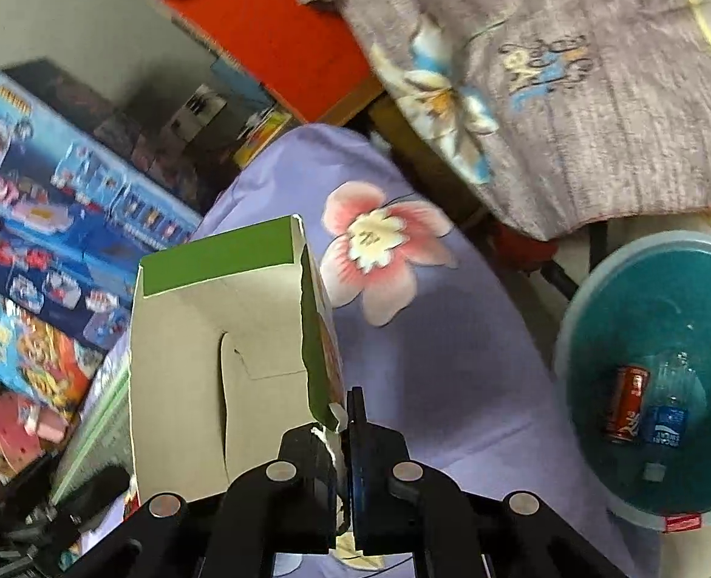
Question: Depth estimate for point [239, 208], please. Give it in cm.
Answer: 54.2

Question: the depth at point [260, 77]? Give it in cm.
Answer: 53.0

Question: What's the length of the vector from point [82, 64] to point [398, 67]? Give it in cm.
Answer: 82.8

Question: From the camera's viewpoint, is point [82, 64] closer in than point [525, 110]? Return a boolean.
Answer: False

